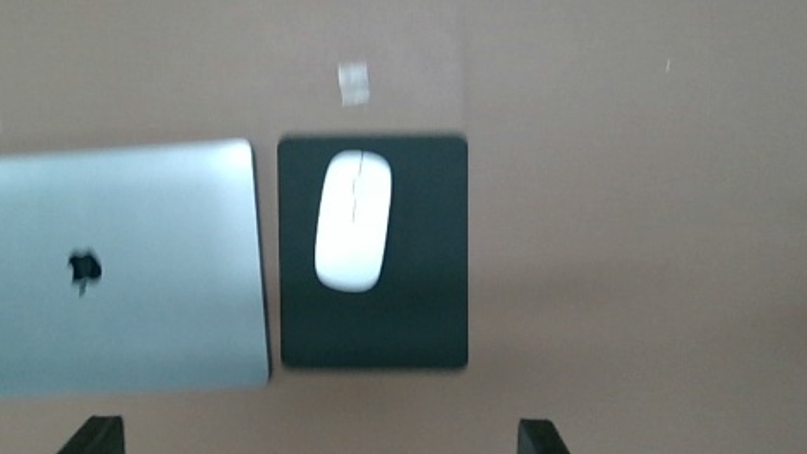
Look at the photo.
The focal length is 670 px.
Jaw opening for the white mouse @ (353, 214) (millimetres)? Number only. 59
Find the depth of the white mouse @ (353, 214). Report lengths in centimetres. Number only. 57.4
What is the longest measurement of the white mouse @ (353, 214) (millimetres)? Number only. 122
